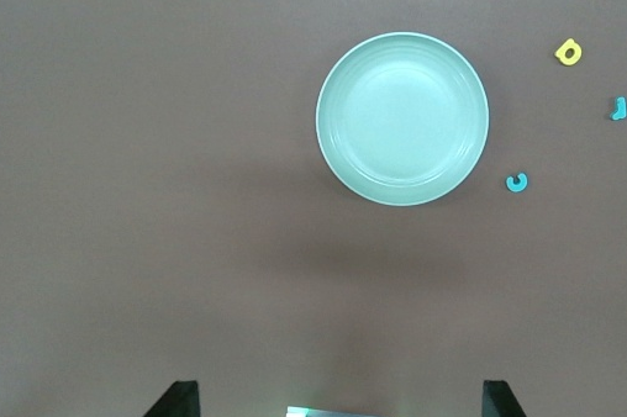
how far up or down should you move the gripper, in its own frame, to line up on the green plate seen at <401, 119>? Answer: 13.4 cm up
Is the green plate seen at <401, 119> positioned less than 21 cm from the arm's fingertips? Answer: No
